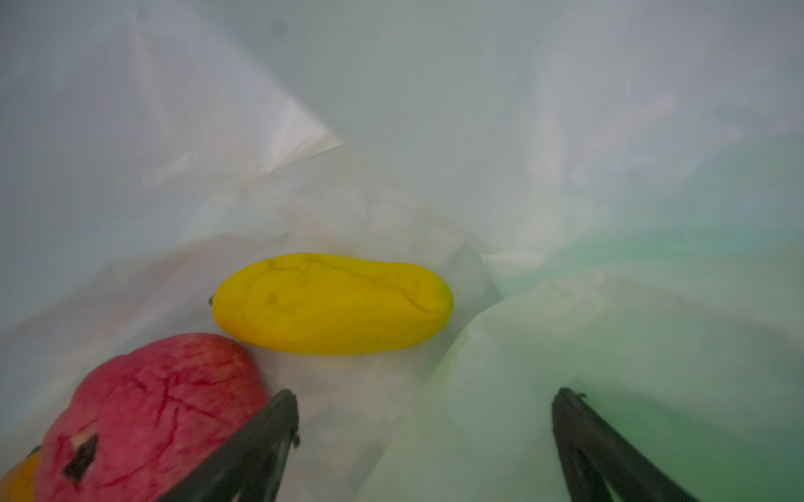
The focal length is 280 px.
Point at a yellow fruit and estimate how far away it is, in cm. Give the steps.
Location: (305, 304)
Edges: (212, 300), (451, 308)
Apparent size = sqrt((451 - 212)^2 + (308 - 300)^2) = 239 px
Real size ≈ 12.3 cm
Distance from the camera = focal length * real size / apparent size = 280 * 12.3 / 239 = 14.4 cm
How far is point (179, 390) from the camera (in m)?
0.118
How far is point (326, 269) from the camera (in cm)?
14.2
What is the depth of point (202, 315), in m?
0.177
